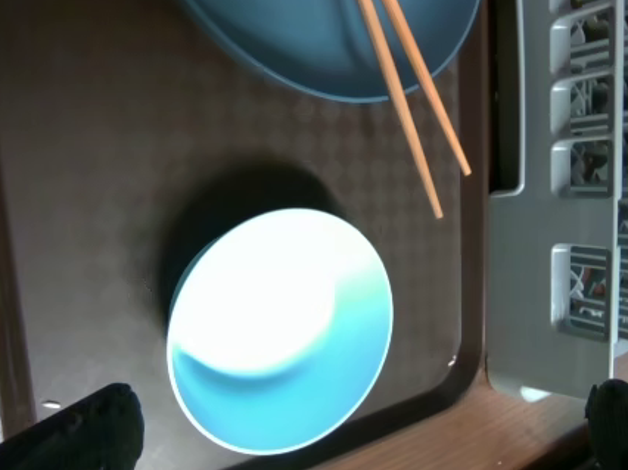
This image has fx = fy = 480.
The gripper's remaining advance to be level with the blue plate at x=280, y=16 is 0.217 m.
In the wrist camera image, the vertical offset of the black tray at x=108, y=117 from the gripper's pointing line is 0.026 m up.
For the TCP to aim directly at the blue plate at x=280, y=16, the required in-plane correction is 0.044 m left and 0.066 m up.
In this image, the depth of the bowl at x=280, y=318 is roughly 0.274 m.
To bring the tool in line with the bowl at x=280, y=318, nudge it left.
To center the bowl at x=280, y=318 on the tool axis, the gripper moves 0.046 m left and 0.090 m down.
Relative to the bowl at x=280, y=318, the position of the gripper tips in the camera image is lower.
